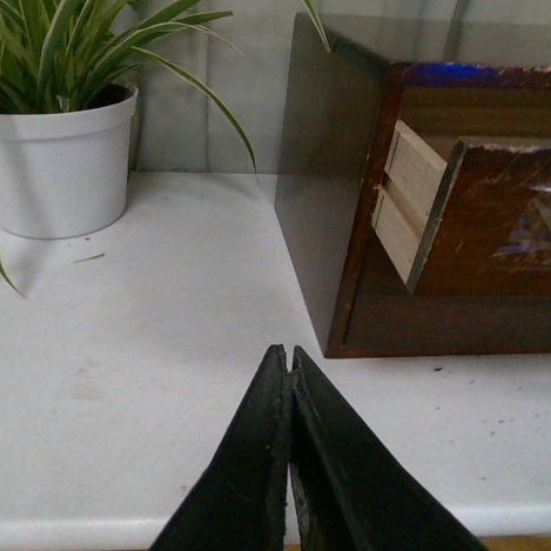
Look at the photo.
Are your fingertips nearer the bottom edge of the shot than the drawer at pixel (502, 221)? Yes.
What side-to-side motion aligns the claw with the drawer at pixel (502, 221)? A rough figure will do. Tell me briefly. Roughly 4 inches right for the drawer at pixel (502, 221).
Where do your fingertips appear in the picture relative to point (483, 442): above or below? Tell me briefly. The fingertips appear above point (483, 442) in the picture.
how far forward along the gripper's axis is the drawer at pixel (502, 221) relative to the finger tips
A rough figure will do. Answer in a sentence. It's 4 inches.
